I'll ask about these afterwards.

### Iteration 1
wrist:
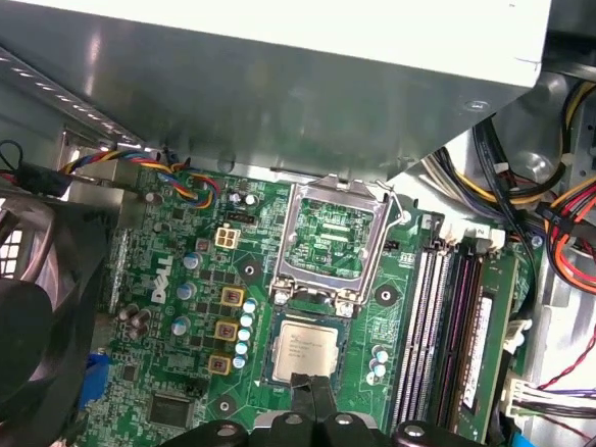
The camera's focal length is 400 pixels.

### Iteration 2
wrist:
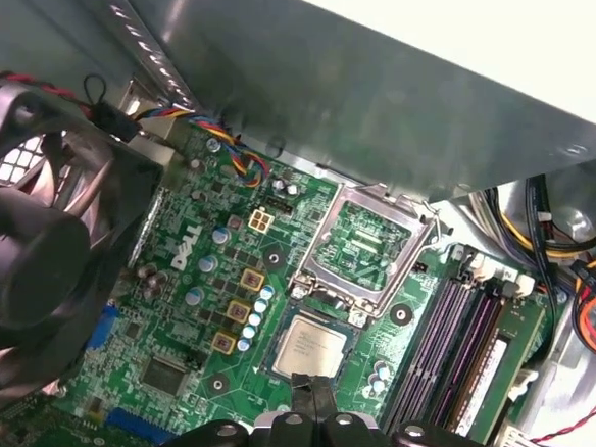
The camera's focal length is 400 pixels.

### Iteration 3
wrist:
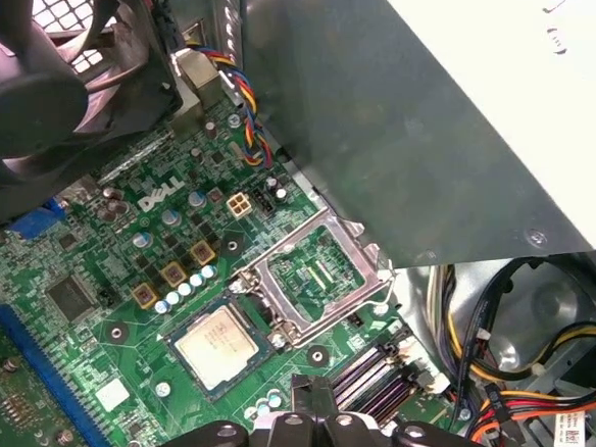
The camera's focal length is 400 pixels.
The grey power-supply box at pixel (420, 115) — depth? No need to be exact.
11 cm.
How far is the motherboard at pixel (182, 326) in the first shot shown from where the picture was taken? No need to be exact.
21 cm.
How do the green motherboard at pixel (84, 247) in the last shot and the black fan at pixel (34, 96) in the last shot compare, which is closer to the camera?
The black fan.
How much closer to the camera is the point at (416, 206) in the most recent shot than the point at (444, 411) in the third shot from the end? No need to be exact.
7 cm.
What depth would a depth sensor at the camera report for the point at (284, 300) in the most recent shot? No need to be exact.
22 cm.
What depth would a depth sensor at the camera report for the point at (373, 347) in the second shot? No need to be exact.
22 cm.
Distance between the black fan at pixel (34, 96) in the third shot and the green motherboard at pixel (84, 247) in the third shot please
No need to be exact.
12 cm.
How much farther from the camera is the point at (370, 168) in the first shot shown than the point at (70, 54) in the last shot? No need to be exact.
6 cm.
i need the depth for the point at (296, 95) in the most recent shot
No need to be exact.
17 cm.
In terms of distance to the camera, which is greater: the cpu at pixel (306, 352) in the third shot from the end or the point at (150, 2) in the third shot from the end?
The cpu at pixel (306, 352) in the third shot from the end.
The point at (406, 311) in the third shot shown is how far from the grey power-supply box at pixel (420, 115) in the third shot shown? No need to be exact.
15 cm.
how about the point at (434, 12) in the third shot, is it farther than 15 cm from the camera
Nope.
